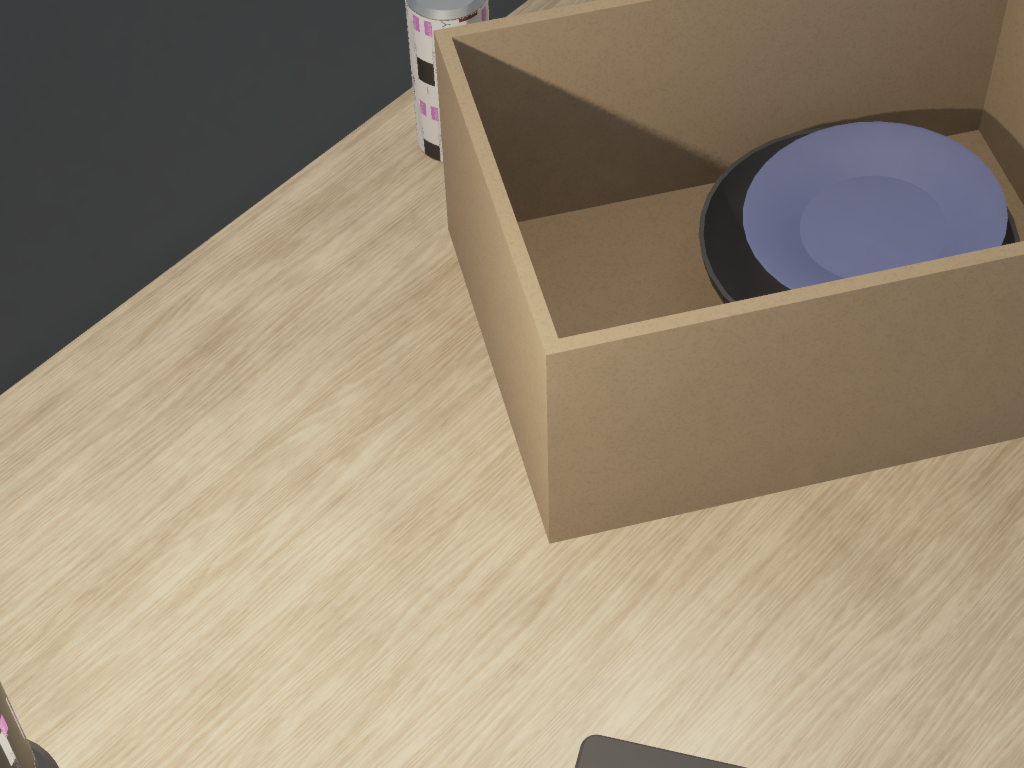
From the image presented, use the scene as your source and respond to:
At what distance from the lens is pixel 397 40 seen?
8.026 feet

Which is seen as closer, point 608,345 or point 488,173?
point 608,345

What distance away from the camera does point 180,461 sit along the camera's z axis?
1.138m

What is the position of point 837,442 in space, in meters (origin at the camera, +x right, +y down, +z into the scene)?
(0.187, 0.034, 1.088)

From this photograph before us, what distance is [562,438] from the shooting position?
1.019 m

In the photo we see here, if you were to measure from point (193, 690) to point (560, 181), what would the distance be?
41.3cm

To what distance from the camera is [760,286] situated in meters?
1.202

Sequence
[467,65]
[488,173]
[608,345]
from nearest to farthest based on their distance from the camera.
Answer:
[608,345] < [488,173] < [467,65]

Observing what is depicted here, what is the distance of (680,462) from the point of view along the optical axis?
1.064 m

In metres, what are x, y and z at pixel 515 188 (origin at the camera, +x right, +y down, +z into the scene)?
(0.002, -0.127, 1.227)

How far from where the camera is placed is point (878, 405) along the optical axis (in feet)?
3.510

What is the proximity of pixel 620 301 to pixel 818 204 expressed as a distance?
14.0 centimetres

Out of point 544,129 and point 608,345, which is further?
point 544,129

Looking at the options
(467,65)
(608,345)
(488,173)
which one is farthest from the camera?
(467,65)

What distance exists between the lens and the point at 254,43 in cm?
245.0

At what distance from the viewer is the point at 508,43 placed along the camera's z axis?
1132 mm

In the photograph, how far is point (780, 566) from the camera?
1.080 meters

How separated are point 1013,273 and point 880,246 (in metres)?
0.173

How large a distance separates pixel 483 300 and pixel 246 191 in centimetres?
118.0

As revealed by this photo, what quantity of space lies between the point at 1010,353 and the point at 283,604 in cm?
43.4

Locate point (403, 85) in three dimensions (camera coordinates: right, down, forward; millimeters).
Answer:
(-137, -377, 2392)

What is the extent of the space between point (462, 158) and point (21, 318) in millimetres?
1175

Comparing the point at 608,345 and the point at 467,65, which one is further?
the point at 467,65
